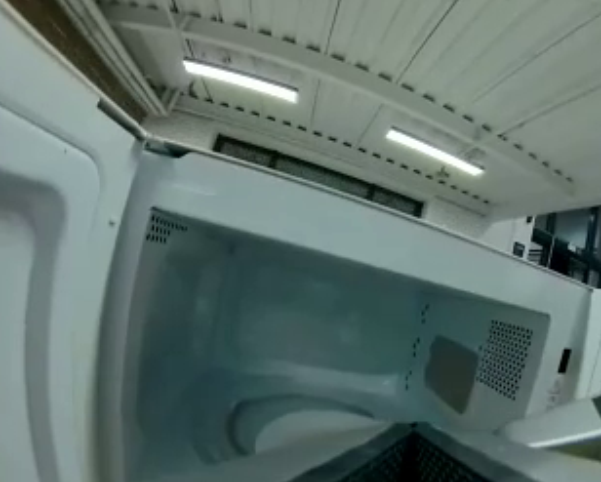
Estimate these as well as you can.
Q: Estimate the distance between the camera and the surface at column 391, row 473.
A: Maybe 75 mm.
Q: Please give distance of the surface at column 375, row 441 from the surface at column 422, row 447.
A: Estimated: 17 mm.
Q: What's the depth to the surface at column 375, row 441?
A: Estimated at 80 mm.
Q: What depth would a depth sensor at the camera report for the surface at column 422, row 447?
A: It's roughly 78 mm from the lens.
